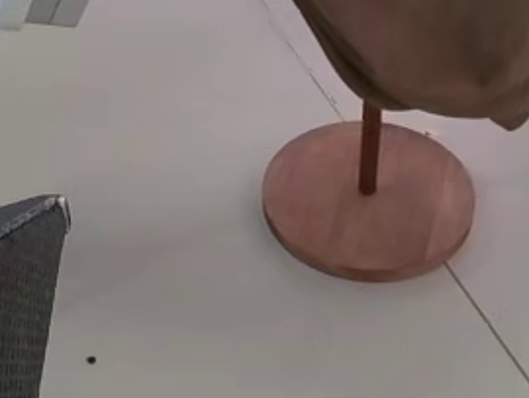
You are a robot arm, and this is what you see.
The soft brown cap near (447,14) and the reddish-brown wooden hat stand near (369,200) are twenty centimetres apart.
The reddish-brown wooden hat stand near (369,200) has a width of fourteen centimetres.
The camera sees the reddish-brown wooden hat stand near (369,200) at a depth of fifty-two centimetres.
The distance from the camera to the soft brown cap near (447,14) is thirty-four centimetres.
